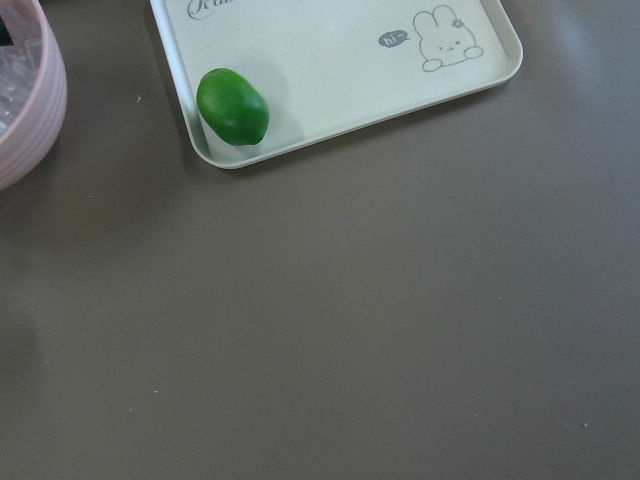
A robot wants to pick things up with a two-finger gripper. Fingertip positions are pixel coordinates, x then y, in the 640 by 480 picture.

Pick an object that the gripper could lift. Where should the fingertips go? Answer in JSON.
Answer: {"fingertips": [[204, 142], [265, 91]]}

